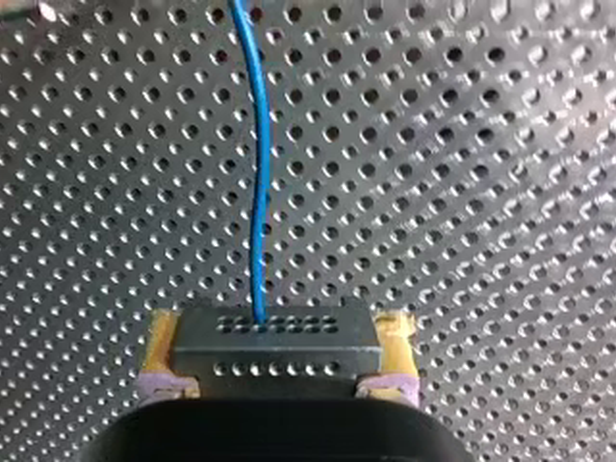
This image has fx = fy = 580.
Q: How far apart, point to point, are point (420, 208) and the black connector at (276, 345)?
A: The Euclidean distance from point (420, 208) to the black connector at (276, 345) measures 237 millimetres.
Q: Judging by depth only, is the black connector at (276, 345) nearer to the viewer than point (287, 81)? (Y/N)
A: Y.
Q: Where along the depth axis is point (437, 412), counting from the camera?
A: The z-distance from the camera to point (437, 412) is 400 millimetres.
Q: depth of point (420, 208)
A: From the lens, point (420, 208) is about 336 millimetres away.
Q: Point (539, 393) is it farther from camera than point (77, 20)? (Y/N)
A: Y.
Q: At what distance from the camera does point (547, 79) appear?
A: The distance from the camera to point (547, 79) is 300 millimetres.
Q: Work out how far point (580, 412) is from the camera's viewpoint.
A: The distance between the lens and point (580, 412) is 388 millimetres.
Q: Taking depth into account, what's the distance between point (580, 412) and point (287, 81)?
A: Between point (580, 412) and point (287, 81), the distance is 284 millimetres.
